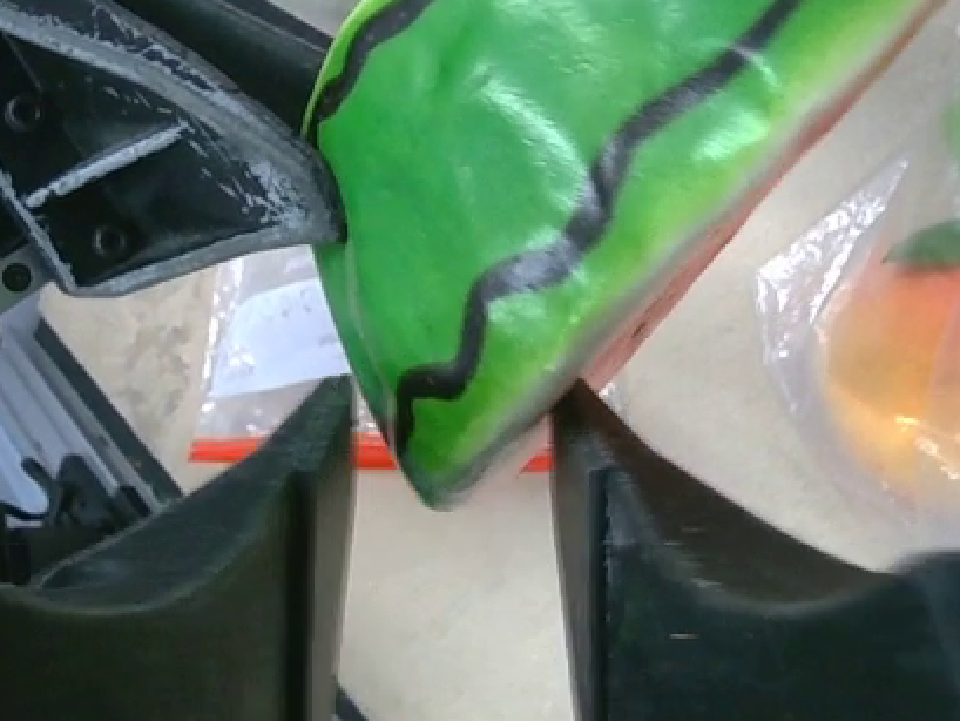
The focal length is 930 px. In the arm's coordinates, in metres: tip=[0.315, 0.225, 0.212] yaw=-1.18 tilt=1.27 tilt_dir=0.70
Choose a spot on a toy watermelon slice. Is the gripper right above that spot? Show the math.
Toy watermelon slice: at (576, 88)
Spot straight below the gripper: (452, 392)
Gap right in the picture ≈ 0.047 m
Gap up in the picture ≈ 0.027 m
Picture right, in the arm's axes = (cos(yaw), sin(yaw)) = (cos(-1.18), sin(-1.18)) = (0.381, -0.925)
Picture up, in the arm's axes = (-sin(yaw), cos(yaw)) = (0.925, 0.381)
Move = gap right · picture right + gap up · picture up = 0.047 · (0.381, -0.925) + 0.027 · (0.925, 0.381) = (0.043, -0.033) m
Target = tip + move = (0.315, 0.225) + (0.043, -0.033) = (0.358, 0.192) m
Distance to move = √(0.043² + (-0.033)²) = 0.054 m
Lined up (within 0.02 m)? 0.054 ≥ 0.02, so no
